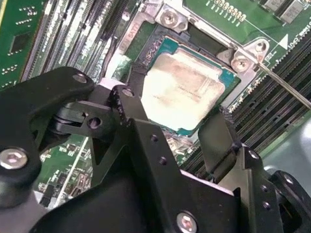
Find the distance between the spot at pixel [32, 105] and the camera. Use cm. Leave out the unit.
=> 7.9
how far is the cpu at [184, 88] from the socket at [168, 20] in real life
Use cm. Leave out the unit.
=> 3.9
In the actual world, the spot at pixel [113, 63] is how far from the spot at pixel [37, 88]? Use cm. Leave out the unit.
=> 6.3
